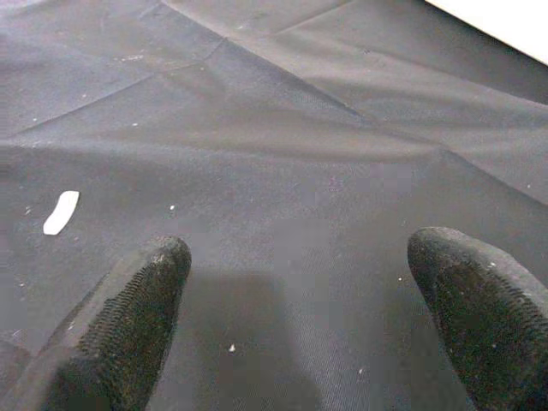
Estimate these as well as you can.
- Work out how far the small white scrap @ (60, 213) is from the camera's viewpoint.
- 14.7 centimetres
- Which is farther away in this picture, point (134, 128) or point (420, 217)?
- point (134, 128)
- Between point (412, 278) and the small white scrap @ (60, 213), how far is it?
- 14.4 centimetres
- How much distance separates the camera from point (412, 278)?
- 12.2 centimetres
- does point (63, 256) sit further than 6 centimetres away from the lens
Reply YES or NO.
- YES
